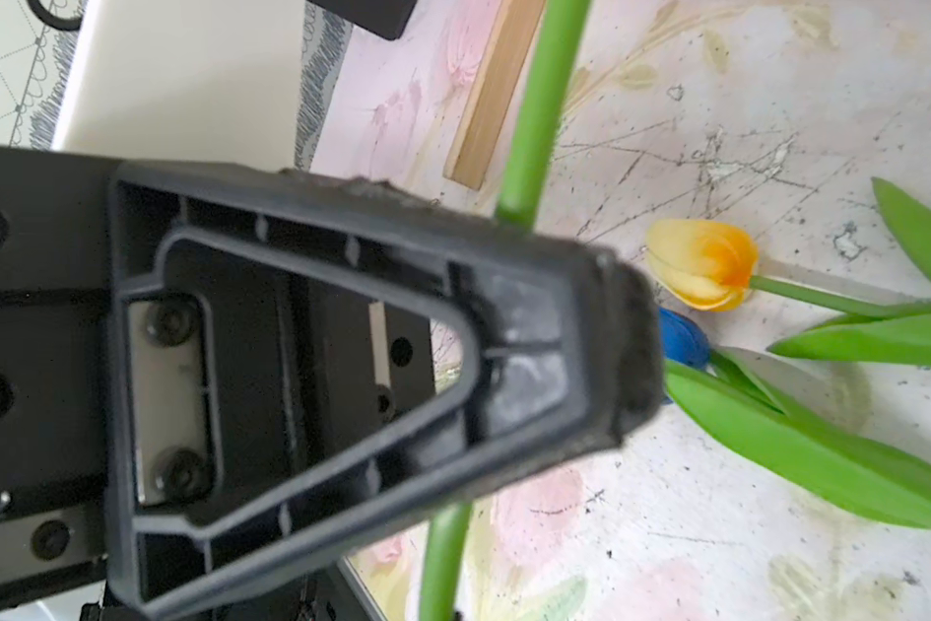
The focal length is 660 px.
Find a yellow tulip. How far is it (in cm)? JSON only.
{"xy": [698, 256], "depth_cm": 25.3}
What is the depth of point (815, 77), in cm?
26.2
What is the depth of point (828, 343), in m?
0.226
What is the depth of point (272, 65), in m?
0.137
